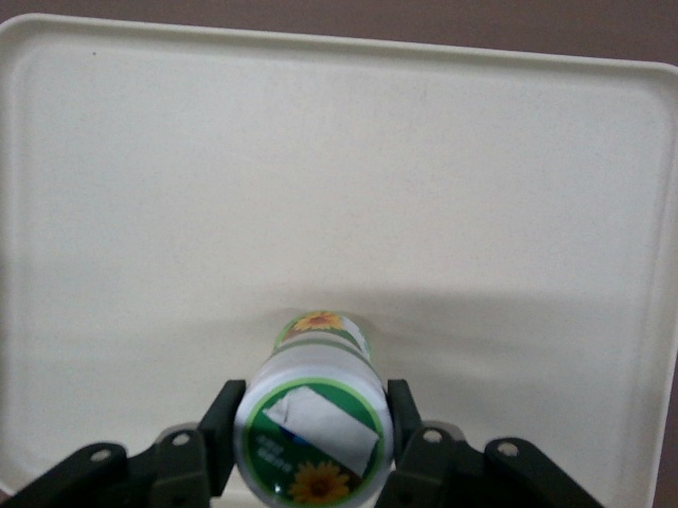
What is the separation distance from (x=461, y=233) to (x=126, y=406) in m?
0.217

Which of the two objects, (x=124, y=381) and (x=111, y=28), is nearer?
(x=111, y=28)

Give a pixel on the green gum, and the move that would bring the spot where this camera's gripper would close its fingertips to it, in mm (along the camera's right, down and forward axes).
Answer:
(314,428), offset (0, 2, -26)

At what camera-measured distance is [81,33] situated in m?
0.217

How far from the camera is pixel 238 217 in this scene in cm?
22.6

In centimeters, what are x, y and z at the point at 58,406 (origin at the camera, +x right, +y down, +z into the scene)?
(-16.6, 8.9, 23.6)

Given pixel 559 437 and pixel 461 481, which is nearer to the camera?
pixel 461 481

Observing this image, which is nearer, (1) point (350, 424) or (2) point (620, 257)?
(1) point (350, 424)

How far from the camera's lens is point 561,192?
0.732 ft

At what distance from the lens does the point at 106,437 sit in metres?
0.237

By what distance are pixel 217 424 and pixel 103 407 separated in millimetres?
164

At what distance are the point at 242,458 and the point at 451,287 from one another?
5.67 inches

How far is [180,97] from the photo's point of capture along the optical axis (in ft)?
0.722

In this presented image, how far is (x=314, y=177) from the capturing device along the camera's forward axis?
224mm

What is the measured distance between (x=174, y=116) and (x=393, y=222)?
13.3cm

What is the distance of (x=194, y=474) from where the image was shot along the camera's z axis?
8.8cm

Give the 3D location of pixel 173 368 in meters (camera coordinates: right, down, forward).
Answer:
(-0.098, 0.066, 0.233)

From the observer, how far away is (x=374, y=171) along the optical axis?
0.223 metres
